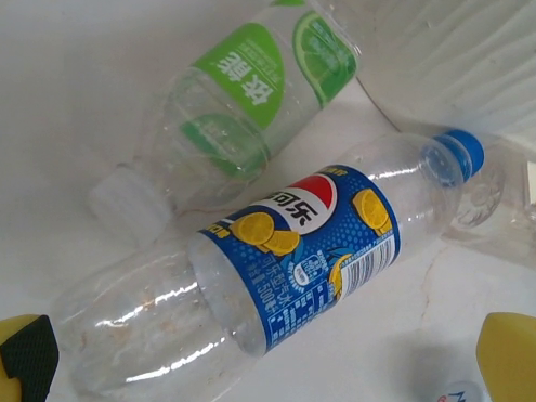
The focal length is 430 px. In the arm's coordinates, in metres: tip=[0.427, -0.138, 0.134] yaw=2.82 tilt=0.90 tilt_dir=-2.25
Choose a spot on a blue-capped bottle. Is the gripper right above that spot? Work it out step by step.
Blue-capped bottle: pixel (160, 332)
Where the gripper would land: (197, 339)
Gap right in the image ≈ -0.012 m
Gap up in the image ≈ 0.002 m
Image right, in the arm's axes = (cos(yaw), sin(yaw)) = (cos(2.82), sin(2.82)) = (-0.949, 0.316)
Image up, in the arm's axes = (-sin(yaw), cos(yaw)) = (-0.316, -0.949)
Move = gap right × image right + gap up × image up = -0.012 × (-0.949, 0.316) + 0.002 × (-0.316, -0.949) = (0.011, -0.006) m
New position = tip + move = (0.427, -0.138) + (0.011, -0.006) = (0.438, -0.144) m
Distance to move = √(0.011² + (-0.006)²) = 0.013 m
Lined up (within 0.02 m)? 0.013 < 0.02, so yes
